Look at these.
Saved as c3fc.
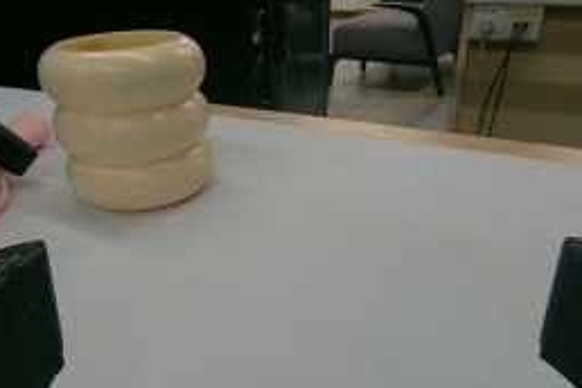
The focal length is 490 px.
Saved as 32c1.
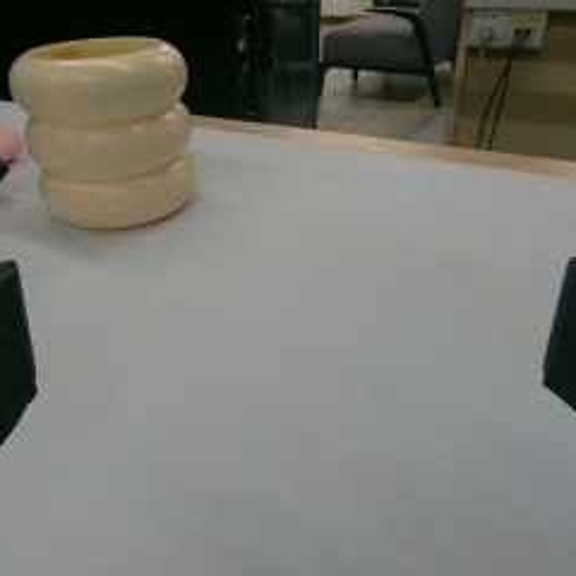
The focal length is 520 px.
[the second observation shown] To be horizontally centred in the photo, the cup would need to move right.
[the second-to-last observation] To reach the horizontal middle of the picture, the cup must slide right.
